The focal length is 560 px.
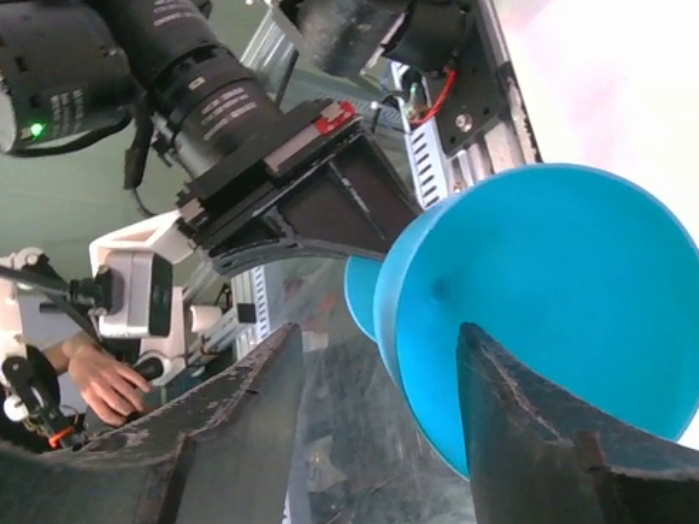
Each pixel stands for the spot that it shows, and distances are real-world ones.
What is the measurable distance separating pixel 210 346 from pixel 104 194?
100.9cm

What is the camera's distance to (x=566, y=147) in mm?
371

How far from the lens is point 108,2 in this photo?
27.5 cm

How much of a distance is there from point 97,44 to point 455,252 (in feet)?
0.630

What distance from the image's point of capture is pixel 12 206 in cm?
159.7

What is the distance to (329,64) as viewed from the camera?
413 mm

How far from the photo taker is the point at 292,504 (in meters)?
0.661

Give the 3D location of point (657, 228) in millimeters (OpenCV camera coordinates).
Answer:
(82, -9, 142)

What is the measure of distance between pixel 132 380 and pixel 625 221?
89.6 cm

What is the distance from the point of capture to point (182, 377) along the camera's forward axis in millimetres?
1019

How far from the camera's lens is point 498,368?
10.6 centimetres

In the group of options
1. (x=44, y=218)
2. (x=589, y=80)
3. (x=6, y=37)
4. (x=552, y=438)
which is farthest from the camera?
(x=44, y=218)

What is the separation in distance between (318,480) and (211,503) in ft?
1.925

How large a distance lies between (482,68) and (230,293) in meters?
0.568

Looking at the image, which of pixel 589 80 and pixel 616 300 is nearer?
pixel 616 300

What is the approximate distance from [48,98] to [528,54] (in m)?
0.320

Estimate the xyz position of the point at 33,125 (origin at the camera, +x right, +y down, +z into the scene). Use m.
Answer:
(-0.132, -0.057, 0.239)

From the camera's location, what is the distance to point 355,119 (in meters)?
0.264

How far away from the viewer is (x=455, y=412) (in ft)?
0.525

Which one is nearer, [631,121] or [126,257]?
[126,257]

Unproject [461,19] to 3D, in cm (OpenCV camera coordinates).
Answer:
(8.9, -19.3, 43.6)

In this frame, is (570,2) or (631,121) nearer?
(631,121)

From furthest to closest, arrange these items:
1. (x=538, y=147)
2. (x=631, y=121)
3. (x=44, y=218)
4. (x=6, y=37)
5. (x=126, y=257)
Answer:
1. (x=44, y=218)
2. (x=538, y=147)
3. (x=631, y=121)
4. (x=126, y=257)
5. (x=6, y=37)
